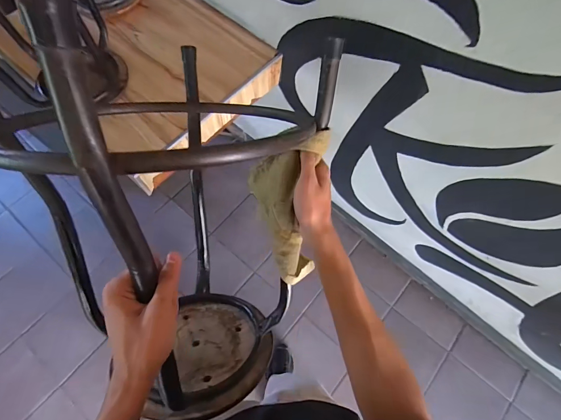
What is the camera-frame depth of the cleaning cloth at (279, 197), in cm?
48.3
